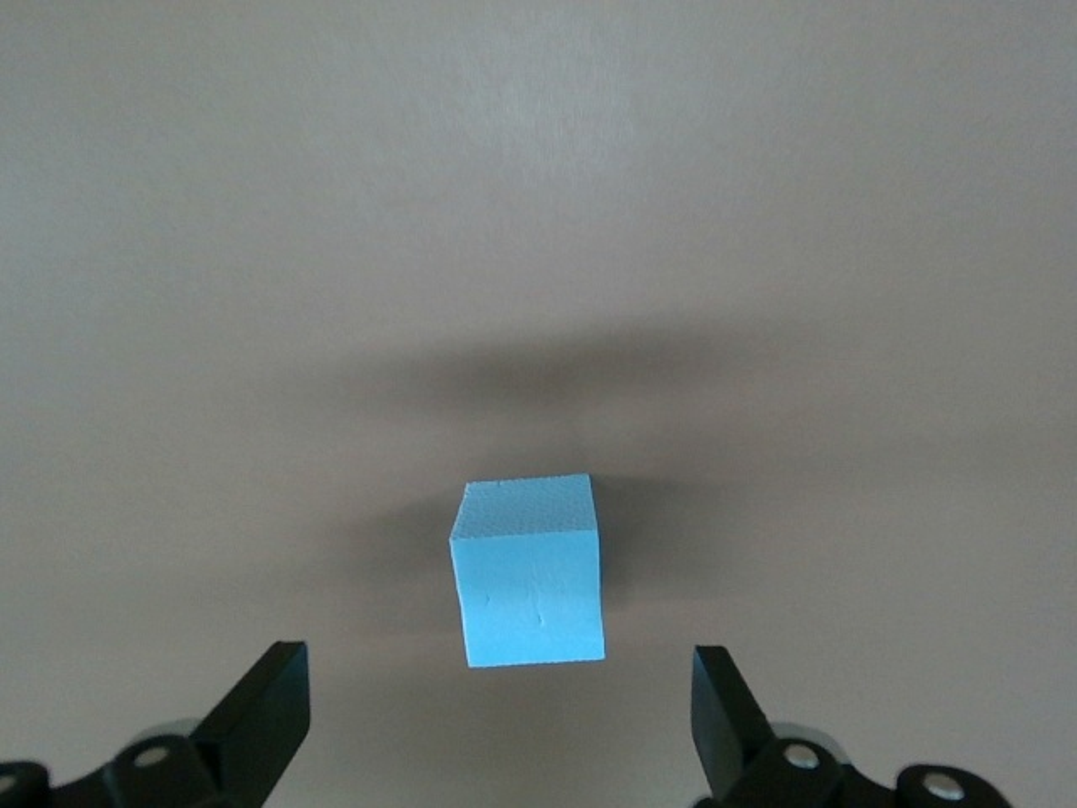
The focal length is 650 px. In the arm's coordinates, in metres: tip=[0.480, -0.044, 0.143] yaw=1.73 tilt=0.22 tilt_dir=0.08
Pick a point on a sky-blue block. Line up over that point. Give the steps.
Sky-blue block: pixel (525, 534)
Going straight down, the gripper lands at: (526, 448)
Offset right in the image ~ 0.002 m
Offset up in the image ~ -0.013 m
Image right, in the arm's axes = (cos(yaw), sin(yaw)) = (cos(1.73), sin(1.73)) = (-0.159, 0.987)
Image up, in the arm's axes = (-sin(yaw), cos(yaw)) = (-0.987, -0.159)
Move = offset right * image right + offset up * image up = 0.002 * (-0.159, 0.987) + (-0.013) * (-0.987, -0.159) = (0.013, 0.004) m
Goal = tip + move = (0.480, -0.044) + (0.013, 0.004) = (0.493, -0.040) m
Length of the move = sqrt(0.013**2 + 0.004**2) = 0.014 m
Lined up before moving (within 0.02 m)? 0.014 < 0.02, so yes
